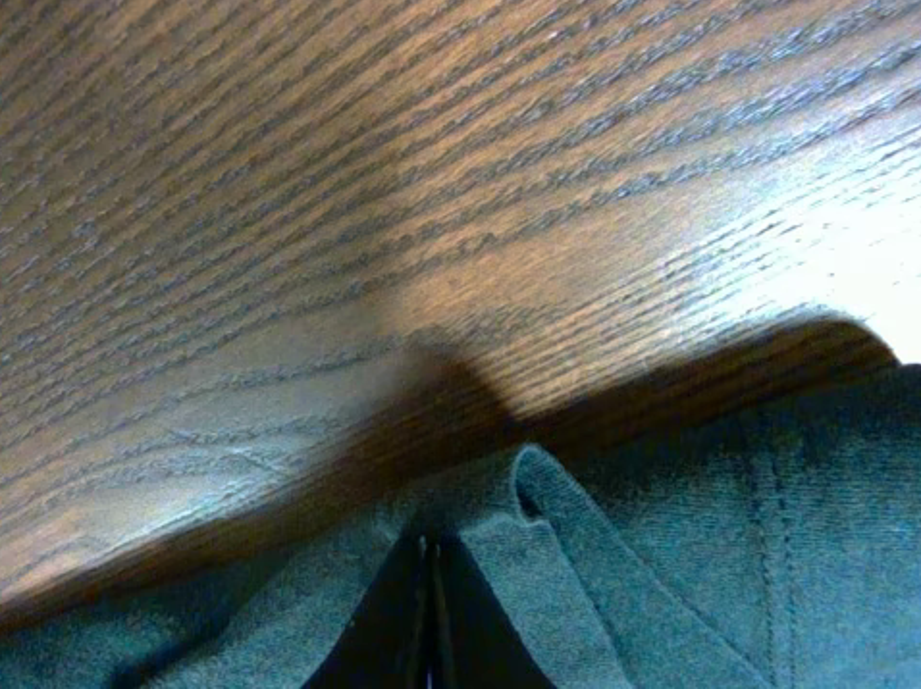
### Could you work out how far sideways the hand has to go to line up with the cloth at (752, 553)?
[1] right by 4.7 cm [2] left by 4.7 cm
[1]

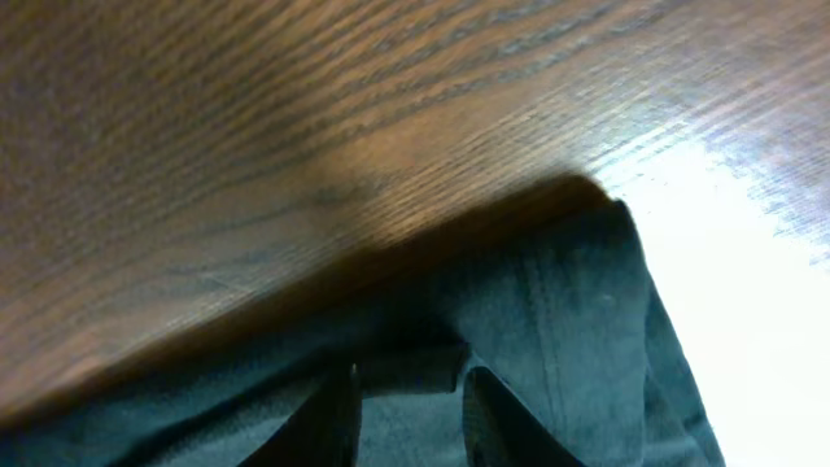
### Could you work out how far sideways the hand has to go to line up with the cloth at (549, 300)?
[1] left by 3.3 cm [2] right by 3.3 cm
[2]

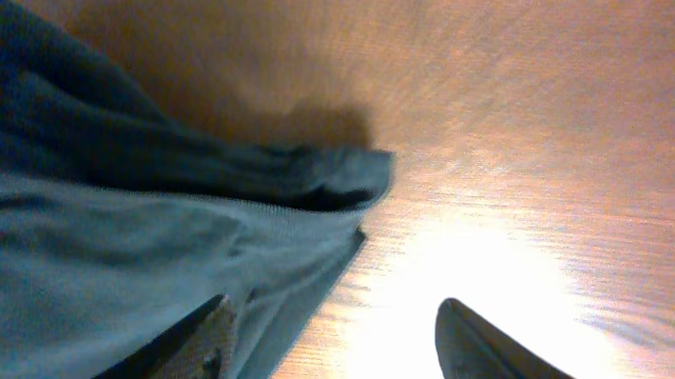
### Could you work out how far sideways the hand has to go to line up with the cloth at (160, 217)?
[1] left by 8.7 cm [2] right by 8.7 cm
[1]

